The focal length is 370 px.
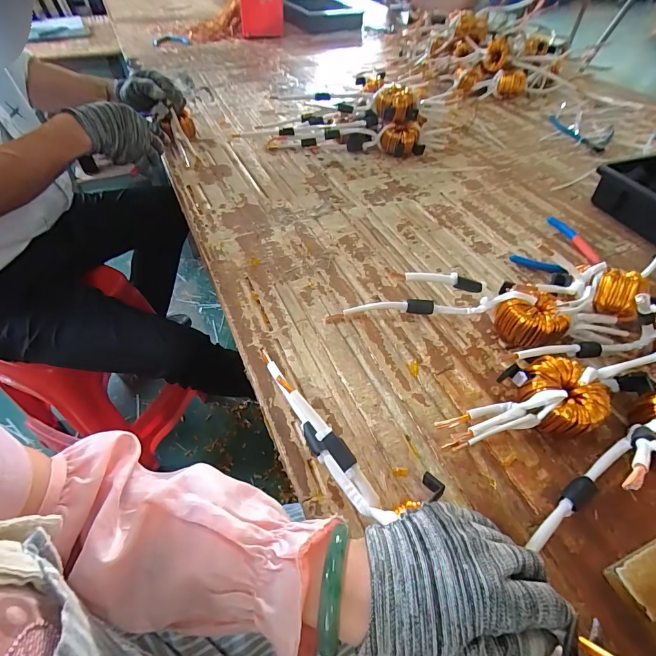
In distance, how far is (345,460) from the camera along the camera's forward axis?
0.293 m

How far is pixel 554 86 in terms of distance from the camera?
97.5cm

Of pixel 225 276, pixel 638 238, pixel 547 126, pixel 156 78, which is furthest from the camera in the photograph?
pixel 547 126

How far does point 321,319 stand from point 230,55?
1.263 m

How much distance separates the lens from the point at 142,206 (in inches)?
35.45

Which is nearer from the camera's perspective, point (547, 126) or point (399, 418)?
point (399, 418)

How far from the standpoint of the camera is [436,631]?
0.611 ft

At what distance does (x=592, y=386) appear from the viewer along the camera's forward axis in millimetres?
342

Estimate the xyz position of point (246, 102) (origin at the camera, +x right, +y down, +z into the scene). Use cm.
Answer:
(-20.1, -55.9, 92.5)

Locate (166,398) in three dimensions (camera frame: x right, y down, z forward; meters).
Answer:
(-0.442, 0.192, 1.023)

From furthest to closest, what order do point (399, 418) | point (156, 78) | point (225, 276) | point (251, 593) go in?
point (156, 78) → point (225, 276) → point (399, 418) → point (251, 593)

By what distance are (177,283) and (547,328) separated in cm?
149.9

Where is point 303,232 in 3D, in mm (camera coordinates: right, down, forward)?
(-38, -148, 579)

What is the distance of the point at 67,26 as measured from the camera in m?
1.745

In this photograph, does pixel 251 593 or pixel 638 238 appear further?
pixel 638 238

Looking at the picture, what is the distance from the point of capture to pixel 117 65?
4.894ft

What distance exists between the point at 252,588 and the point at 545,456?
0.924ft

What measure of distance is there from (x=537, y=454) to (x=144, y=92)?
2.697ft

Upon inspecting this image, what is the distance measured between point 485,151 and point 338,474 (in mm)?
749

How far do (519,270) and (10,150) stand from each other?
72.3cm

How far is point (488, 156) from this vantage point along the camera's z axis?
769 mm

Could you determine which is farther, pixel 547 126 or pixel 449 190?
pixel 547 126

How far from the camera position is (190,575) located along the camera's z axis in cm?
23.2
